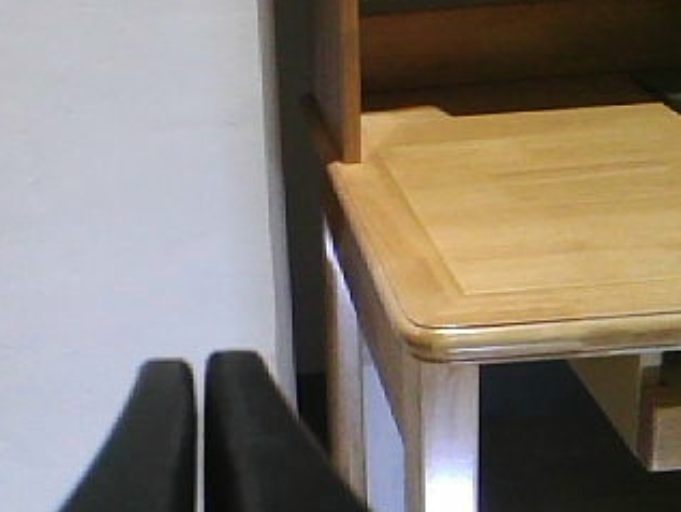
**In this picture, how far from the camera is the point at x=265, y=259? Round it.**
36 in

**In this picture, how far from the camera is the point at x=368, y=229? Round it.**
30 in

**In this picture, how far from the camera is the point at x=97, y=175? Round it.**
34 in

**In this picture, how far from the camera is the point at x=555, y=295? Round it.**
26 in

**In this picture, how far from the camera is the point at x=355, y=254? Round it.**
31 in

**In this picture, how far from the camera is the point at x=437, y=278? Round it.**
27 in

